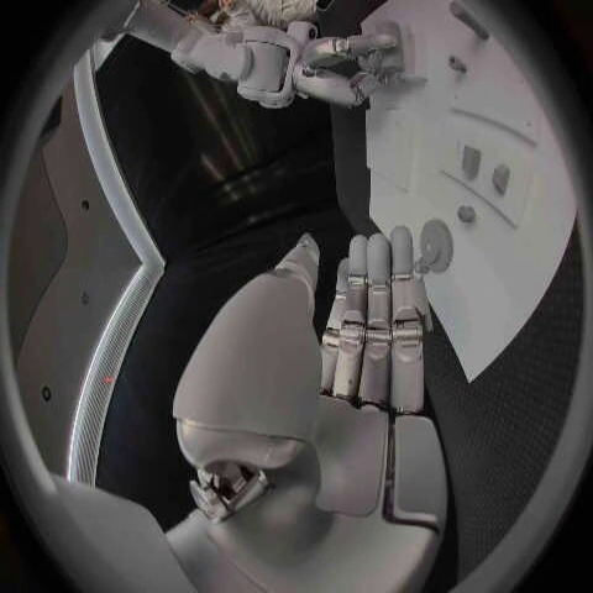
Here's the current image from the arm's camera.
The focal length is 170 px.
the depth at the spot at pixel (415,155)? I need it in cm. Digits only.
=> 18.3
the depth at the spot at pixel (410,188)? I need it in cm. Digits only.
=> 22.4
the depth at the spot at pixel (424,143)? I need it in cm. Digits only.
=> 15.7
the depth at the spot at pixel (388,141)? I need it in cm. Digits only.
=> 23.6
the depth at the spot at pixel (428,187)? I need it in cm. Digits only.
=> 18.2
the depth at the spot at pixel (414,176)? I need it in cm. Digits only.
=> 20.4
